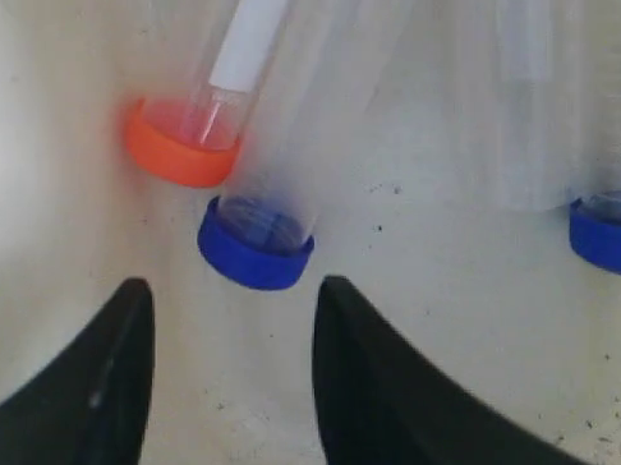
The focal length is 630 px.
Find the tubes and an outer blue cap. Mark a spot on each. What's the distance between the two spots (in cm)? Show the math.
Tubes: at (265, 45), depth ≈ 18.9 cm
Outer blue cap: at (610, 236), depth ≈ 16.5 cm
Gap in the image plane ≈ 10.4 cm
Depth gap = 18.9 − 16.5 = 2.4 cm
Total distance = √(gap in the image plane² + depth gap²) = √(10.4² + 2.4²) = 10.7 cm
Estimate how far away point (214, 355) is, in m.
0.237
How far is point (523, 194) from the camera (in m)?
0.185
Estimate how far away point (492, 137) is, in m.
0.182
